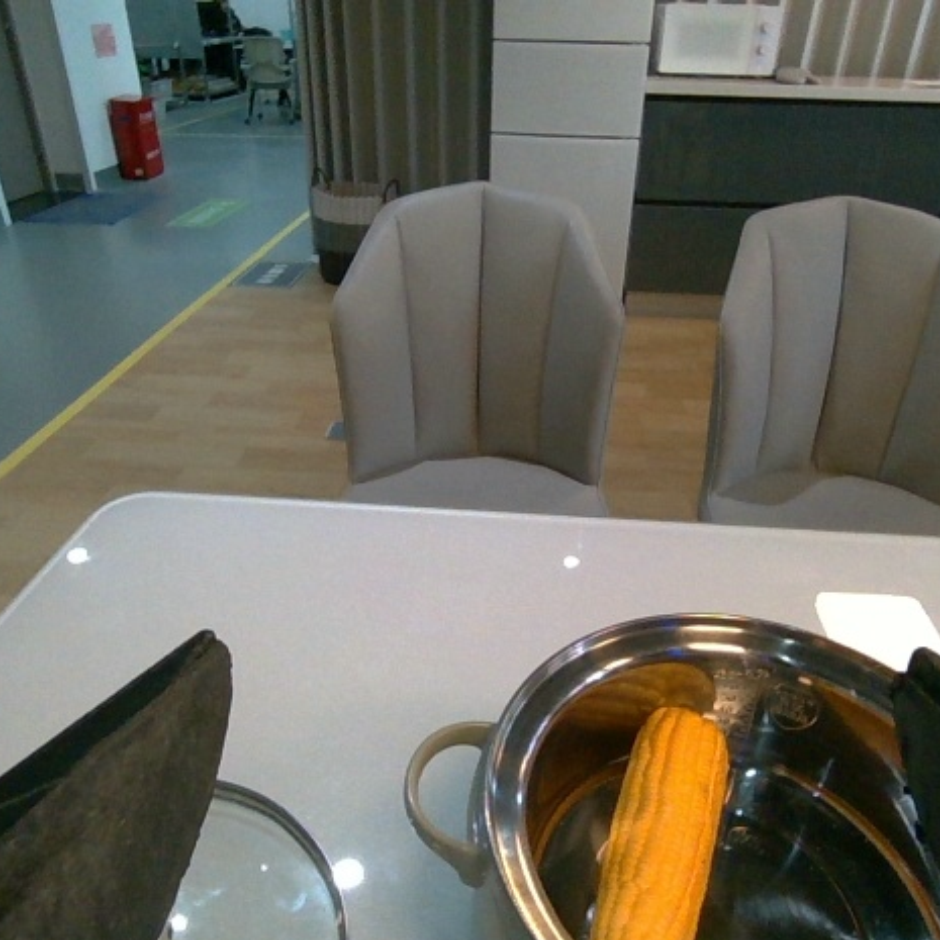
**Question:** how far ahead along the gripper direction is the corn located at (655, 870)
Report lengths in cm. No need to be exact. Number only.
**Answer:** 14

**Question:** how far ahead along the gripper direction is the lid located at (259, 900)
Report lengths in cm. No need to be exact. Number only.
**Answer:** 20

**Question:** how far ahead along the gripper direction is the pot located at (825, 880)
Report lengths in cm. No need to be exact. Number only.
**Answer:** 18

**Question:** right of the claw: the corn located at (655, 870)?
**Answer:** Yes.

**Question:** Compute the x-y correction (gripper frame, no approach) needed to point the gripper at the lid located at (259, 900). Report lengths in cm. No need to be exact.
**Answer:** left 13, then down 35

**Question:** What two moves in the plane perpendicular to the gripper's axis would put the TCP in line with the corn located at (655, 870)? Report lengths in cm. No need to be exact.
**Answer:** right 6, then down 24

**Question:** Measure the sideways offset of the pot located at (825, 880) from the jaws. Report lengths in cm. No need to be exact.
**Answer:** right 17

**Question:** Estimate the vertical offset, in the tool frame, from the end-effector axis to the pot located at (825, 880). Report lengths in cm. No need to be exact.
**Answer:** down 31

